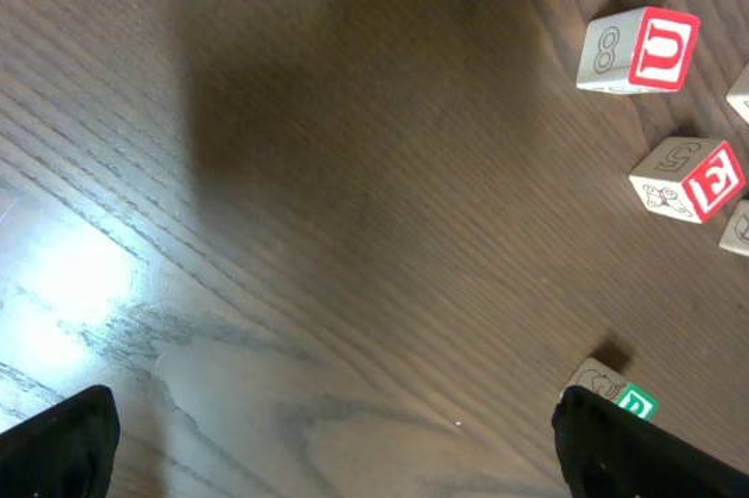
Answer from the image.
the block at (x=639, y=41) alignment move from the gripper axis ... 5.1 inches to the right / 2.7 inches up
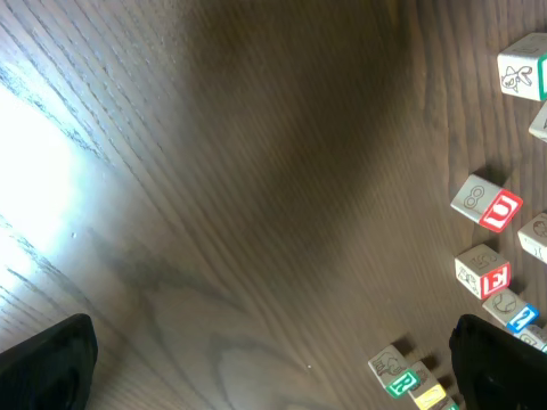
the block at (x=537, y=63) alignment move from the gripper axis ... 6.5 inches to the right / 2.0 inches up
